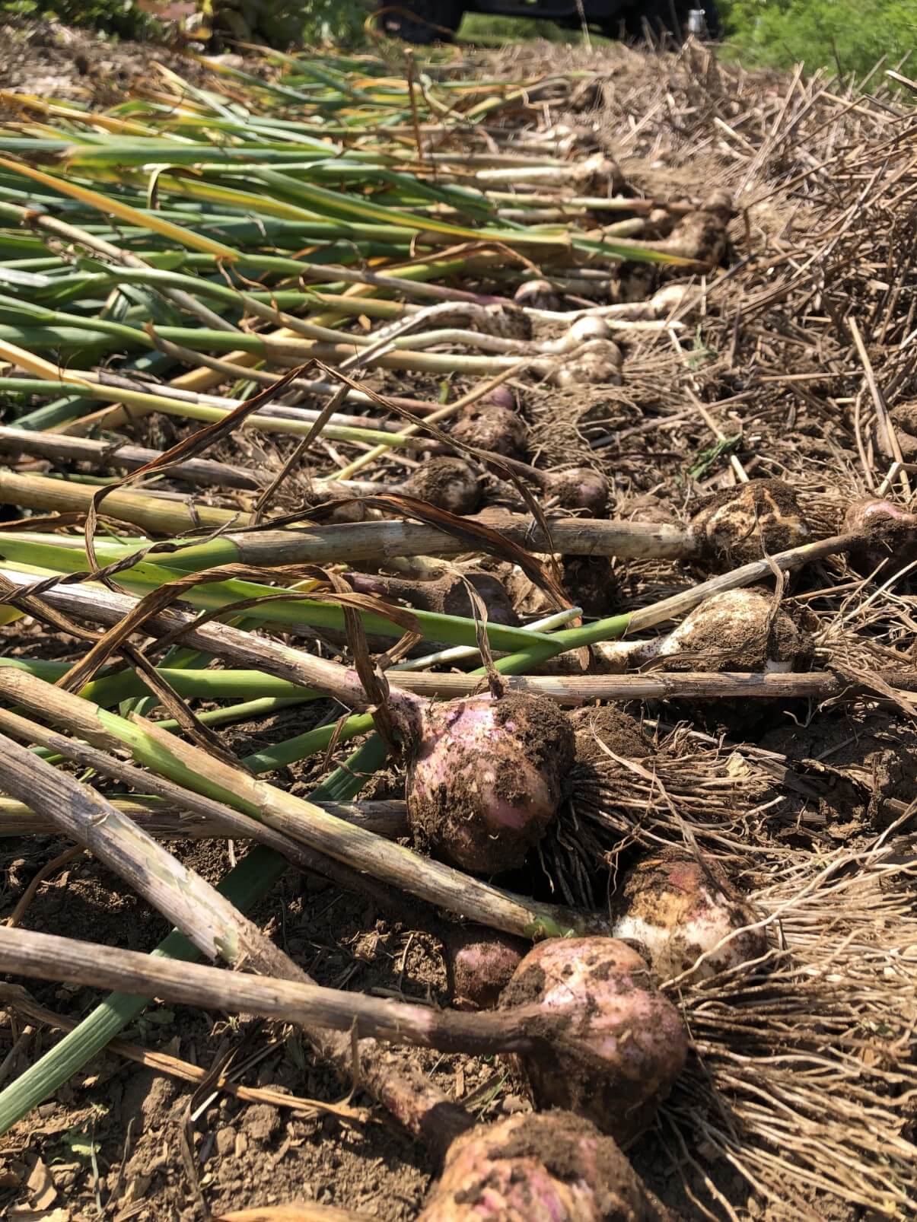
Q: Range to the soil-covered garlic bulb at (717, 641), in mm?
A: Close to 475mm.
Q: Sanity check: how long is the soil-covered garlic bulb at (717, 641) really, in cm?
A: around 8.0cm
